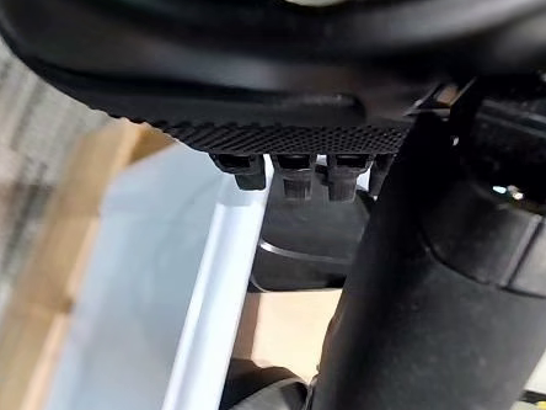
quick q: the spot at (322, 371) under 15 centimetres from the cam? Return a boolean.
True

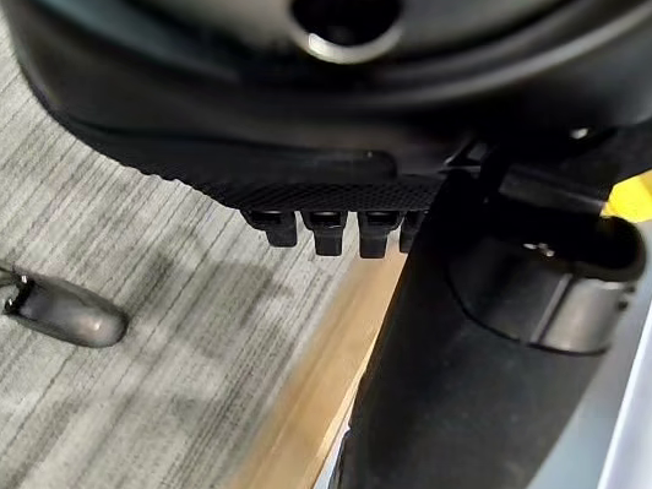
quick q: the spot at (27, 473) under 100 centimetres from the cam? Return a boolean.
True

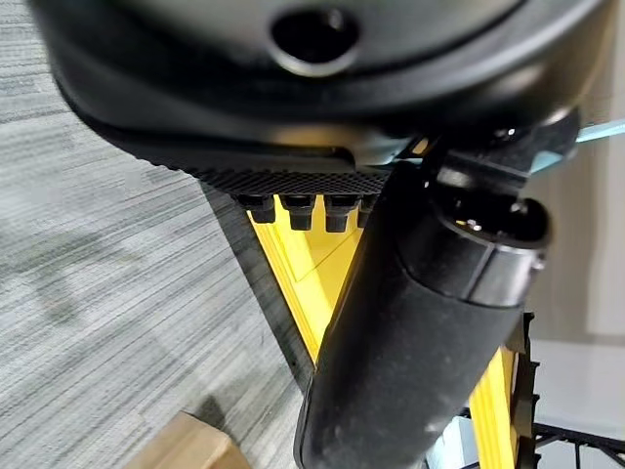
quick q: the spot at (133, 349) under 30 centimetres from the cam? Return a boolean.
False

